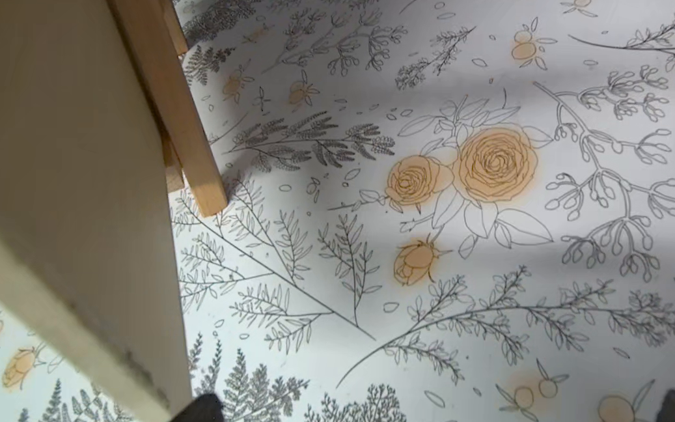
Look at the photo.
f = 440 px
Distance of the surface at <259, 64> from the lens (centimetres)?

31.0cm from the camera.

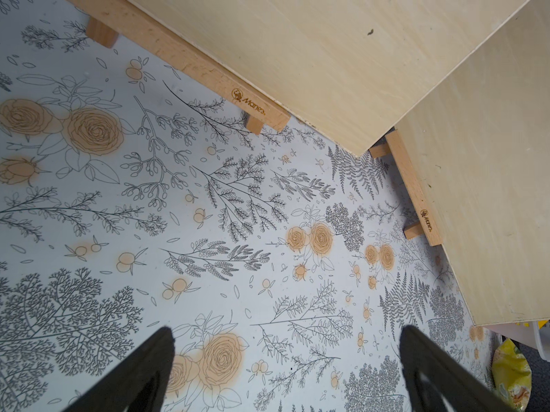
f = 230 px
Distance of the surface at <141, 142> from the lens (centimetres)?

21.8cm from the camera.

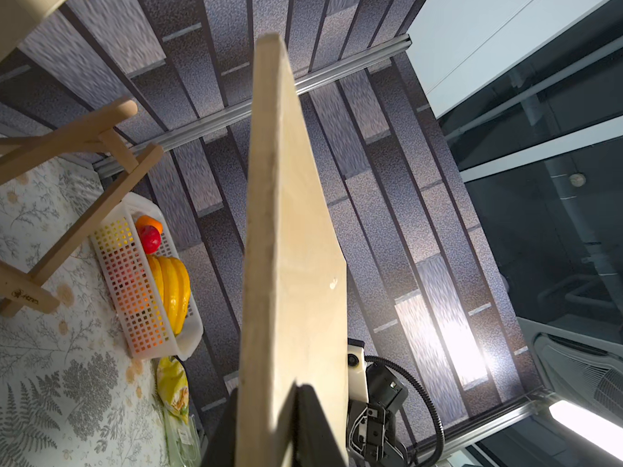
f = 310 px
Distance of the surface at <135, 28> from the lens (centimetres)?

44.4cm from the camera.

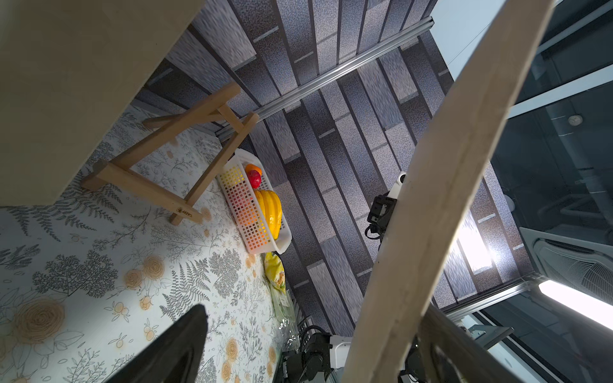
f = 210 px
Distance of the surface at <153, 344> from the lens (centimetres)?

7.3cm from the camera.

